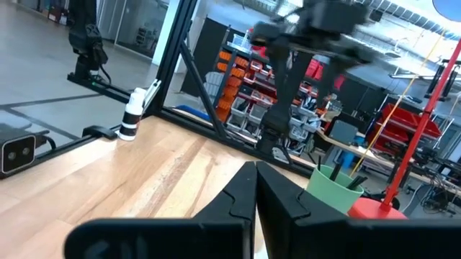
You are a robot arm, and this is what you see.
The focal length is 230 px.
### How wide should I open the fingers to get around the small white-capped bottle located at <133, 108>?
Roughly 1.3 inches.

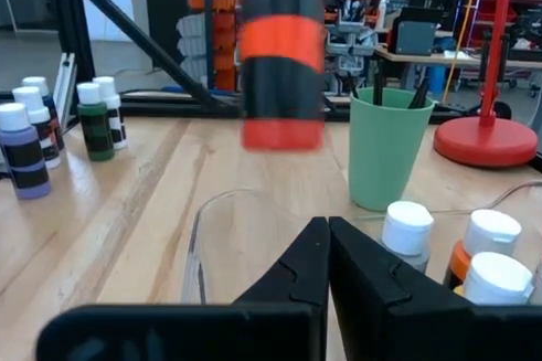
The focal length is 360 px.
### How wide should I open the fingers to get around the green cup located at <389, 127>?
Roughly 2.8 inches.

